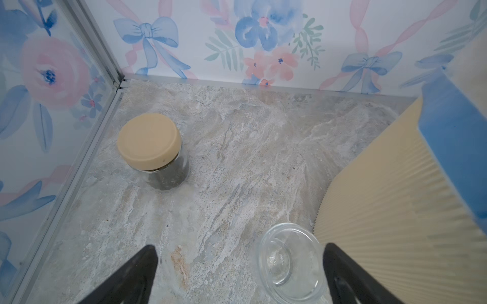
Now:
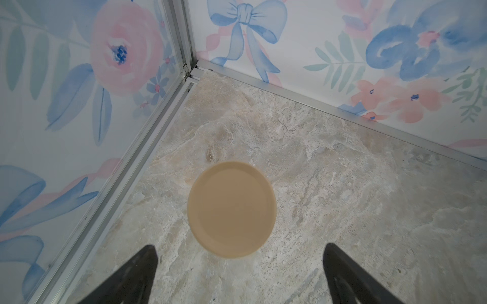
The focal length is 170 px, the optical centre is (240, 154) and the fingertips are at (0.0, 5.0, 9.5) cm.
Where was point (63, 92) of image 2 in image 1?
[4, 108]
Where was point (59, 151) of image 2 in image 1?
[11, 156]
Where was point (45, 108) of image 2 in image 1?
out of view
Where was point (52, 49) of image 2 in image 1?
out of view
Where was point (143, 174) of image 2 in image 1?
[92, 163]
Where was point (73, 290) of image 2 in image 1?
[48, 259]
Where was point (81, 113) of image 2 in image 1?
[24, 124]
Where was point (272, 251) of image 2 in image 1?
[205, 183]
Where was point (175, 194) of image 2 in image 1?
[123, 170]
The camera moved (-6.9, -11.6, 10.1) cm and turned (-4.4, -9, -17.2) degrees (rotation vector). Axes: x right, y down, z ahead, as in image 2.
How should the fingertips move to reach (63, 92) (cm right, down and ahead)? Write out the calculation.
Match in image 1: (4, 108)
Lens distortion: small
Without the rotation = (4, 108) rotated by (4.4, 9, 17.2) degrees = (83, 47)
Disparity in y = 47 − 92 = -45 px
Pixels from centre = 47 − 154 = -107 px
Depth = (focal length × move down − pixels from centre × move ahead) ÷ disparity = (170 × (-11.6) − (-107) × 10.1) ÷ (-45) = (-1972 − (-1080.7)) ÷ (-45) = -891.3 ÷ (-45) = 19.8 cm
Right of the camera ≈ -20.6 cm
Down from the camera ≈ -6.8 cm
Offset = (right, down, depth) − fingertips = (-20.6, -6.8, 19.8) − (0.0, 5.0, 9.5) = (-20.6, -11.8, 10.3) cm
If I closed now, would that point be between the fingertips? no
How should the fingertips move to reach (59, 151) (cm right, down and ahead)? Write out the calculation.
Match in image 1: (11, 156)
Lens distortion: small
Without the rotation = (11, 156) rotated by (4.4, 9, 17.2) degrees = (80, 90)
Disparity in y = 90 − 151 = -61 px
Pixels from centre = 90 − 154 = -64 px
Depth = (focal length × move down − pixels from centre × move ahead) ÷ disparity = (170 × (-11.6) − (-64) × 10.1) ÷ (-61) = (-1972 − (-646.4)) ÷ (-61) = -1325.6 ÷ (-61) = 21.7 cm
Right of the camera ≈ -23.0 cm
Down from the camera ≈ -0.5 cm
Offset = (right, down, depth) − fingertips = (-23.0, -0.5, 21.7) − (0.0, 5.0, 9.5) = (-23.0, -5.5, 12.2) cm
If I closed now, would that point be between the fingertips? no
